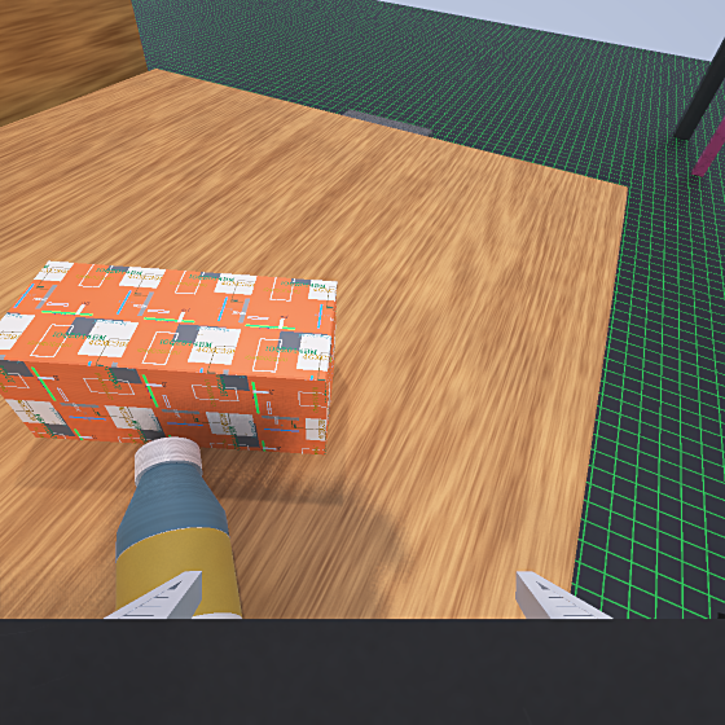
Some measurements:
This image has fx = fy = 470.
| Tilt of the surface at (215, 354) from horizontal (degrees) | 0 |
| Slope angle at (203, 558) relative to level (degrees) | 37 |
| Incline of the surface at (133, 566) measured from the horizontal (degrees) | 31 |
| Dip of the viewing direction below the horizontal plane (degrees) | 48 |
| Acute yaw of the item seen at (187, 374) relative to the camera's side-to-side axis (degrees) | 2 |
